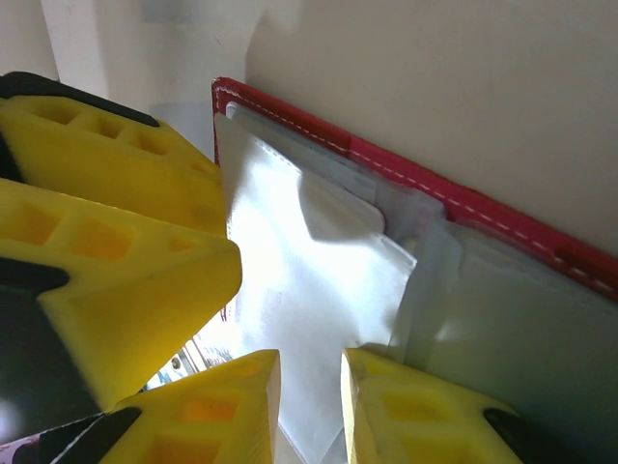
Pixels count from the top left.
Query: image from the wrist: is it up or down to get on the pocket sleeve at [318, 271]
Result: up
Query: Ignoring left-right and up-down, how far ahead of the fingers along the gripper's axis is the pocket sleeve at [318, 271] (centimeters)? Just the number.
Result: 1.1
